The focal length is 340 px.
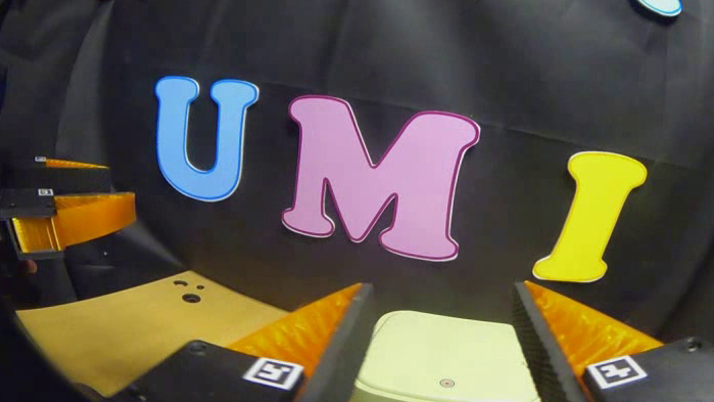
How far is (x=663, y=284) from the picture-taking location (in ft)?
1.492

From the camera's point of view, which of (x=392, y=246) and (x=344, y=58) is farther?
(x=392, y=246)

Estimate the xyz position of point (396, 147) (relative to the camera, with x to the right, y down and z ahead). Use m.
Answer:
(0.068, -0.104, 0.556)

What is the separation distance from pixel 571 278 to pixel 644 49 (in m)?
0.527

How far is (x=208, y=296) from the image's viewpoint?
2.800 feet

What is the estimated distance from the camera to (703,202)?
1.239 ft

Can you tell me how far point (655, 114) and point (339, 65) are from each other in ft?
1.963

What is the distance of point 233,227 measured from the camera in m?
0.745

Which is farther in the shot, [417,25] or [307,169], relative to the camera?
[307,169]

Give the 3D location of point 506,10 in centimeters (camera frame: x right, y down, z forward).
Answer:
(23.9, -36.8, 42.7)

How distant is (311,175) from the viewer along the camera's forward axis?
624mm

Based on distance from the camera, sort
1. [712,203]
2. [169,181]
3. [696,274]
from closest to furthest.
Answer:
[712,203], [696,274], [169,181]

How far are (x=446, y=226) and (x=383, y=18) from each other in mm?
444

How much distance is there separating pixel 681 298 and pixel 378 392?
0.718 meters

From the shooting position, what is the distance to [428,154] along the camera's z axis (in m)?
0.542

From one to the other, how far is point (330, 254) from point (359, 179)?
0.658ft

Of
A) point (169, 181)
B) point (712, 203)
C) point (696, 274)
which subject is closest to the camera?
point (712, 203)

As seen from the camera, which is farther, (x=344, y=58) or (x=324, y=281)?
(x=324, y=281)

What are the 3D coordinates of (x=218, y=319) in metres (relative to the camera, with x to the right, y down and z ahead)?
(-0.382, 0.358, 0.747)

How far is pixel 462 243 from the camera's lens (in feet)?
1.898

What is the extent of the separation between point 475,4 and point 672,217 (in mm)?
611

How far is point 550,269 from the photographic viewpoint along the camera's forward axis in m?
0.534

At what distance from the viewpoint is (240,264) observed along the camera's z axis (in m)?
0.798
